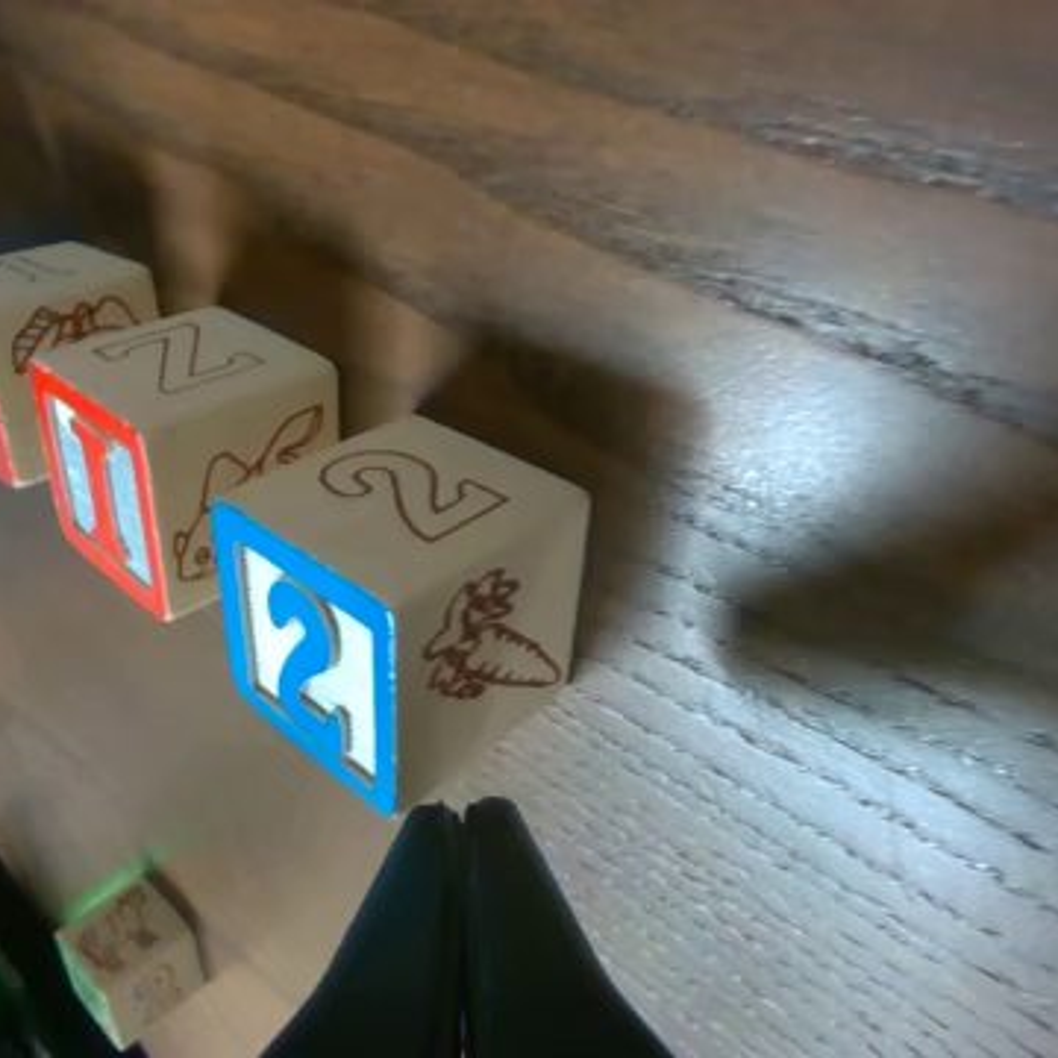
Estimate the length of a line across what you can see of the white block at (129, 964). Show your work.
True span ≈ 3.7 cm
Edges: (79, 997), (186, 929)
Apparent span = sqrt((186 - 79)^2 + (997 - 929)^2) = 127 px
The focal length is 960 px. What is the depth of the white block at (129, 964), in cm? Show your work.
Distance = focal length * true span / apparent span = 960 * 3.7 / 127 = 28.0 cm
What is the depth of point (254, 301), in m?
0.13
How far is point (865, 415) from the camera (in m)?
0.08
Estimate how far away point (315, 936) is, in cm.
21.3
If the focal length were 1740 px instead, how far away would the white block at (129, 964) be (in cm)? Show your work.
Distance = focal length * true span / apparent span = 1740 * 3.7 / 127 = 50.7 cm
